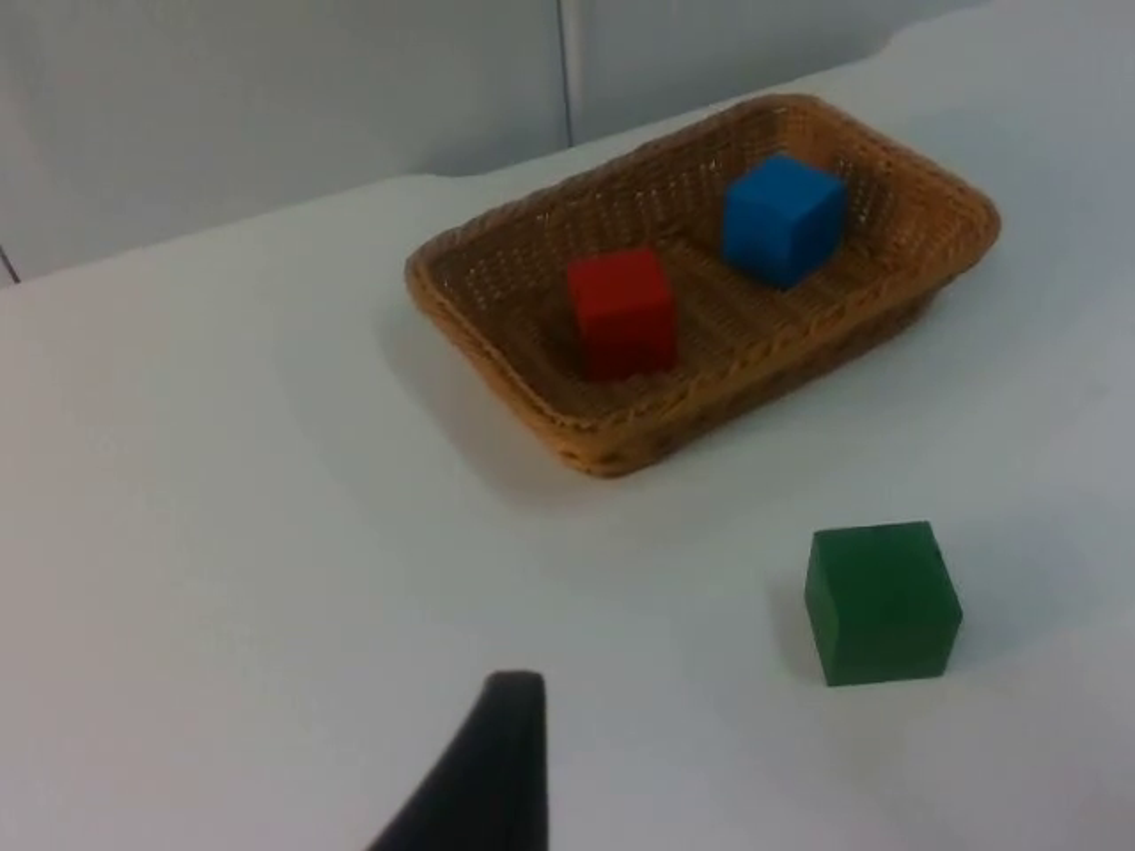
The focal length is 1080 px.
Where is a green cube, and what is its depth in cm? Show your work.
Location: (882, 601)
Edge pixels: (875, 526), (891, 679)
Span in the image = √((891 - 875)² + (679 - 526)²) = 154 px
Actual span ≈ 6.5 cm
Depth = focal length × actual span / span in the image = 1080 × 6.5 / 154 = 45.6 cm
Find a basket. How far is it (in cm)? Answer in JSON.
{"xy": [586, 445], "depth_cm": 50.2}
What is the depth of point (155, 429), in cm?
61.3
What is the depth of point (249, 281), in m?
0.705
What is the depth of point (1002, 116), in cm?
78.0
